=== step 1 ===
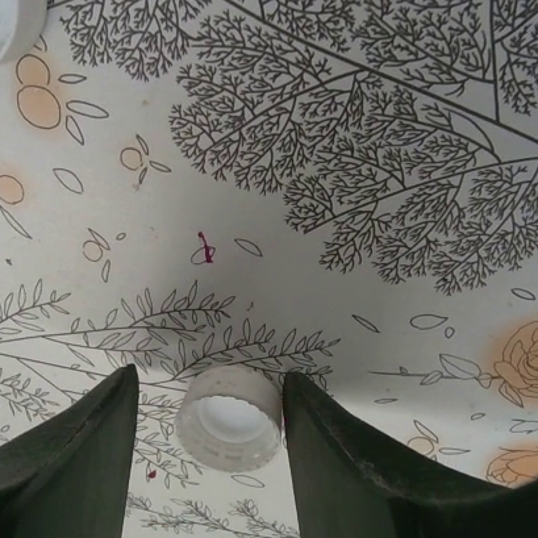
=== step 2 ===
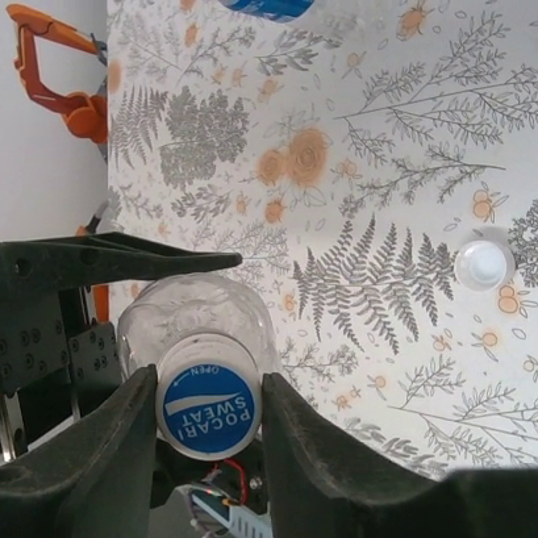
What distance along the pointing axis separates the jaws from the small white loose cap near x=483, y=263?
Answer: 14.6 cm
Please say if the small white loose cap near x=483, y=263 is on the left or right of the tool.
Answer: right
